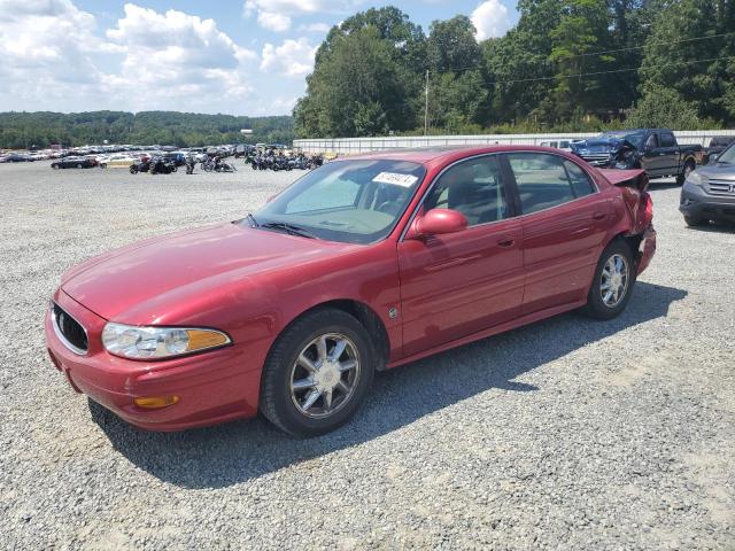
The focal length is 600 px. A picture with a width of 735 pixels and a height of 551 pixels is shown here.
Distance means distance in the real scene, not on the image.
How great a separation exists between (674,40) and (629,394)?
5721cm

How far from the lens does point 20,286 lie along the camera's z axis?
23.1 feet

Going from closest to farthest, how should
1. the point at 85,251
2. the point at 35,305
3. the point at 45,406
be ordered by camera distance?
the point at 45,406, the point at 35,305, the point at 85,251

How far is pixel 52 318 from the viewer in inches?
140

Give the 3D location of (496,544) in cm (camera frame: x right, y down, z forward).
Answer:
(53, 111, 245)

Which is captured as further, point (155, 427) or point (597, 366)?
point (597, 366)

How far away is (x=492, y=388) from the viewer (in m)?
3.90

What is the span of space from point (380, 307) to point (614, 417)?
1.52 m

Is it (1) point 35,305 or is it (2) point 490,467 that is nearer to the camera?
(2) point 490,467

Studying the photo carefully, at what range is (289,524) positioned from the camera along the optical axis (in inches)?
103

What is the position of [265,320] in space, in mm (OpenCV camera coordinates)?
(-518, 231, 3037)

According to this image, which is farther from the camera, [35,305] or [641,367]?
[35,305]

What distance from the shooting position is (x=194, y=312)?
2896mm

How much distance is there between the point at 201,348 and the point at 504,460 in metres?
1.63

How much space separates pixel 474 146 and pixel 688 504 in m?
2.74

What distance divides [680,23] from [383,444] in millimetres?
58414

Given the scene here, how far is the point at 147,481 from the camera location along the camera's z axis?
2957 millimetres

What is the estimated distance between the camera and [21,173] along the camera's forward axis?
41125mm

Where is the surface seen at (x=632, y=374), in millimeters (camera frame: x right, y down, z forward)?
(1809, 679, 4070)

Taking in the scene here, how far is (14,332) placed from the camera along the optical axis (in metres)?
5.30

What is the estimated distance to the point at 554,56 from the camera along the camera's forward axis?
6538 centimetres

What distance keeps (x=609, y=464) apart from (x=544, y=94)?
7414 centimetres

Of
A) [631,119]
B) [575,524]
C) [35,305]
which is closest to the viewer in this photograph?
[575,524]
